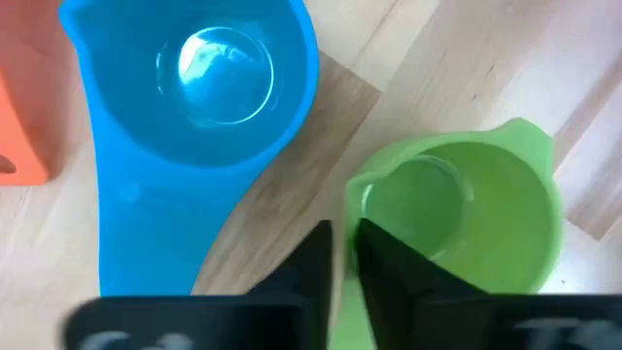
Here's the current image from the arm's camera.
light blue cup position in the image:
(194,87)
